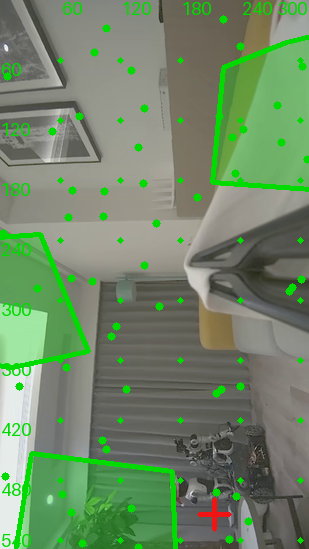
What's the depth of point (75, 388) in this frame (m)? 3.48
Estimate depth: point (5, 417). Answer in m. 2.45
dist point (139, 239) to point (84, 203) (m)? 0.51
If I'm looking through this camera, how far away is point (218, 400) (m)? 3.22
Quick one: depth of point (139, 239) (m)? 2.19
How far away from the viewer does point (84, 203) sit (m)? 1.94
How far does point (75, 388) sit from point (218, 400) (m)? 1.89
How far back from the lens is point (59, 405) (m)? 3.22
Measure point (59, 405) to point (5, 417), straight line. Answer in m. 0.85
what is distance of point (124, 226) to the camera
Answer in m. 1.97
